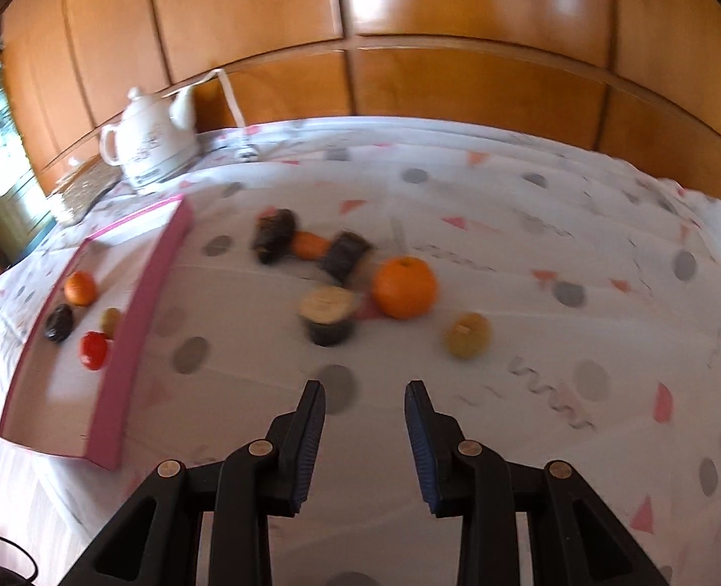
Q1. I need to know: is the tray at [150, 278] over 160 mm from the camera? True or false?
A1. True.

Q2. Which sits further from the lens, the yellow-green fruit at [468, 334] or the dark fruit at [274, 228]?
A2. The dark fruit.

Q3. Camera-to-surface at [341, 361] range?
A3. ~179 mm.

Q4. How far off is the surface at [252, 545] from whoever took this picture?
A4. ~42 mm.

Q5. Estimate the distance between the camera and the surface at [523, 207].
A5. ~277 mm.

Q6. For this image, is the camera closer to the surface at [363, 50] or not, when compared with the surface at [201, 445]? True or false?
A6. False.

Q7. Need the closer of the surface at [391, 50] and the surface at [175, 365] to the camera.
A7. The surface at [175, 365].

